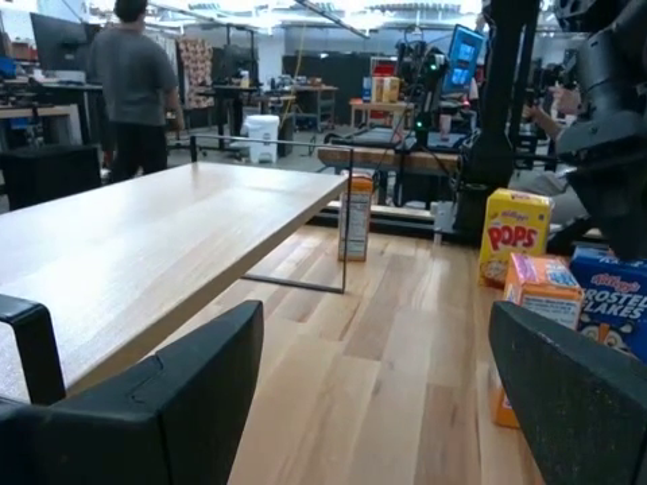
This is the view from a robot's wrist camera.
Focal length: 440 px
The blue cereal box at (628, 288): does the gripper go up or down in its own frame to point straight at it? down
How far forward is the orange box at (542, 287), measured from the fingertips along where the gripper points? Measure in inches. 6.9 inches
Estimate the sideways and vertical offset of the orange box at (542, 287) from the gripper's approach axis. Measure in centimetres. right: 12.7 centimetres, down: 7.3 centimetres
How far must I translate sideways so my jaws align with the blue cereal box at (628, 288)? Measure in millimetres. right: 210 millimetres
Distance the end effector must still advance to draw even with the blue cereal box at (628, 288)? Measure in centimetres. 20.7 centimetres
